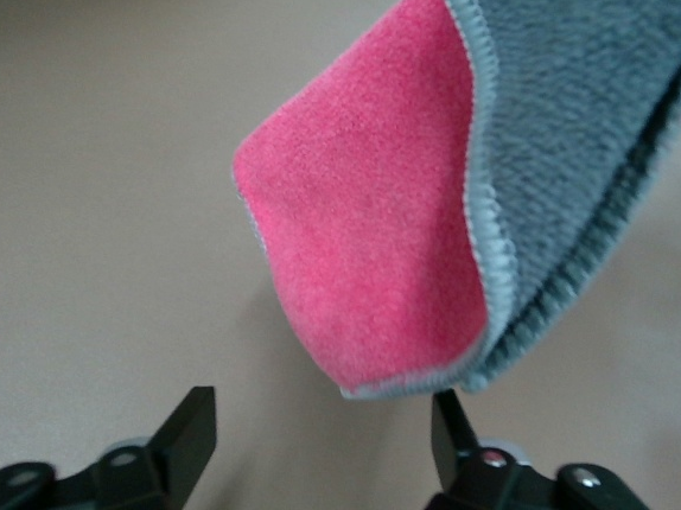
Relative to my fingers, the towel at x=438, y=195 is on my right.
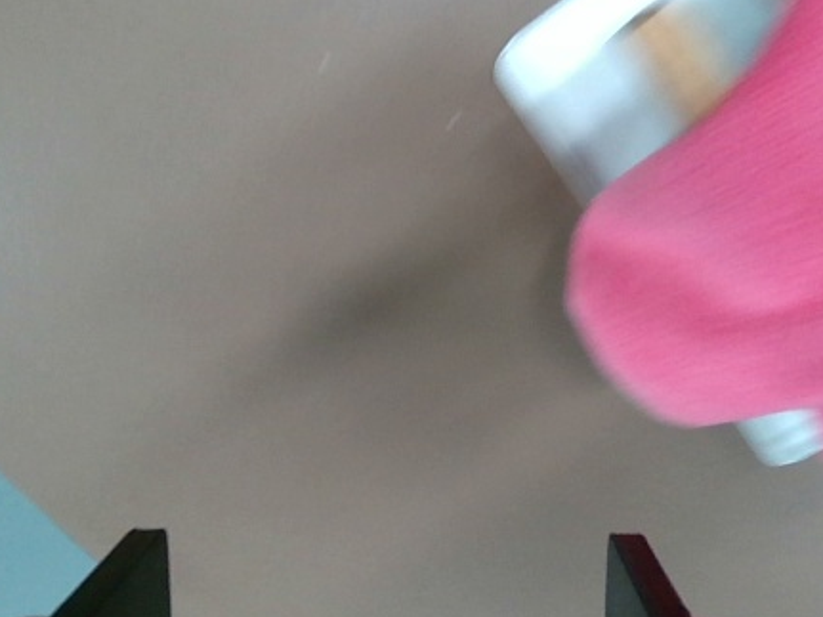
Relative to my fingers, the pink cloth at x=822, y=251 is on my right.
